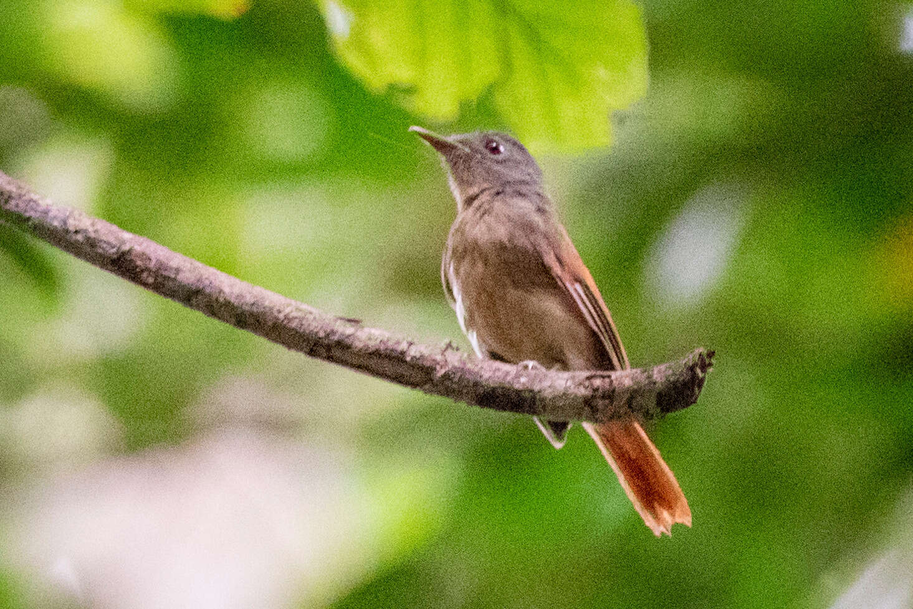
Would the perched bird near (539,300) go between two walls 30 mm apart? No.
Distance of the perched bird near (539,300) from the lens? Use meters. About 0.392 m.
